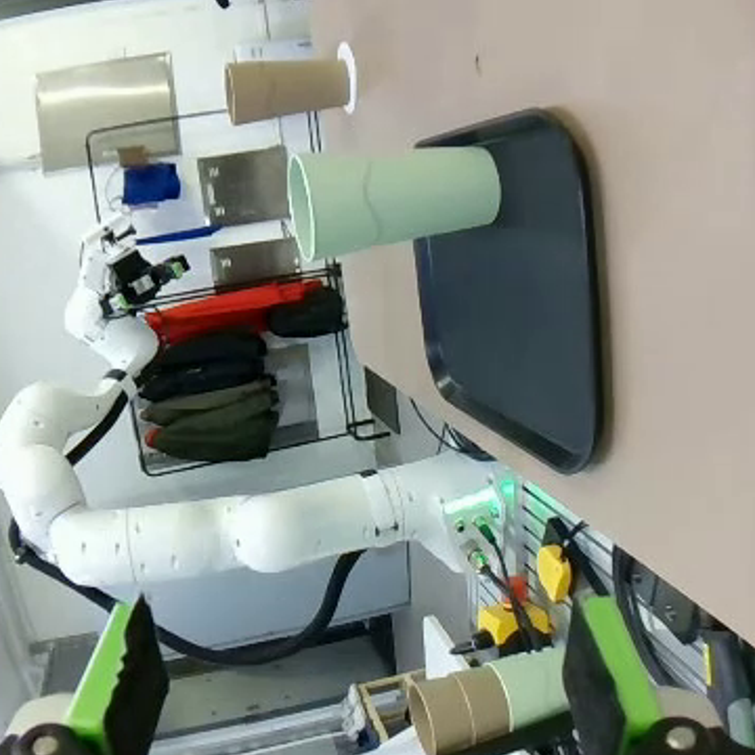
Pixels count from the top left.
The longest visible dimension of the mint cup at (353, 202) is 17.2 centimeters.
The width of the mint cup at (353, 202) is 6.5 centimeters.
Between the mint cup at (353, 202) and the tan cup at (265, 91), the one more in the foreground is the mint cup.
